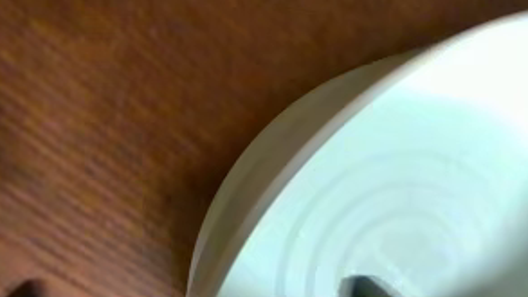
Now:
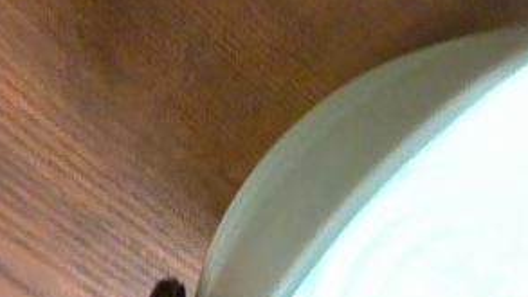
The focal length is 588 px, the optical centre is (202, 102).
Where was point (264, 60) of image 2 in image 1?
[228, 12]
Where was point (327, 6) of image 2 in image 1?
out of view
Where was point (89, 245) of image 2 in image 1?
[49, 219]
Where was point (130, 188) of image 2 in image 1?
[92, 153]
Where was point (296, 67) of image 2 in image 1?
[263, 19]
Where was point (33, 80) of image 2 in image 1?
out of view
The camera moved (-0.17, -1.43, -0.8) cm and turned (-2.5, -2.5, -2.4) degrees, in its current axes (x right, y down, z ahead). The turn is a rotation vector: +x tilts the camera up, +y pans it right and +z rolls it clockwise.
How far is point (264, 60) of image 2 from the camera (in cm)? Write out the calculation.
In image 1: (228, 12)
Lens distortion: small
Without the rotation = (228, 12) rotated by (2.5, 2.5, 2.4) degrees = (258, -13)
Shift in y = -13 - 60 = -73 px
Pixels from centre = -13 - 102 = -115 px
Depth = (focal length * move down - pixels from centre * move ahead) / shift = (588 * (-1.43) - (-115) * (-0.8)) / (-73) = (-840.84 - 92) / (-73) = -932.84 / (-73) = 12.8 cm
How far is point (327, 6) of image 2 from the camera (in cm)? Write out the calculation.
In image 1: out of view, so can't triangulate
Depth ≈ 12.8 cm
